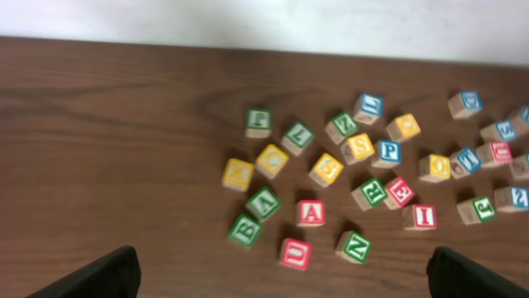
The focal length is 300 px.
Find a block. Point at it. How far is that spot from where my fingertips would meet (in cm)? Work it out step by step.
Where the fingertips would meet: at (278, 264), depth ≈ 9.5 cm
Block: at (239, 170), depth ≈ 37.1 cm
Ahead = object depth − fingertip depth = 37.1 − 9.5 = 27.6 cm
Right of the fingertips ≈ -5.1 cm
Down from the fingertips ≈ -1.8 cm
Total distance = √(ahead² + right² + down²) = √(27.6² + (-5.1)² + (-1.8)²) = 28.1 cm
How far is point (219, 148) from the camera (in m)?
0.408
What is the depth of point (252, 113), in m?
0.398
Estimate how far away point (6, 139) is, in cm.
37.2
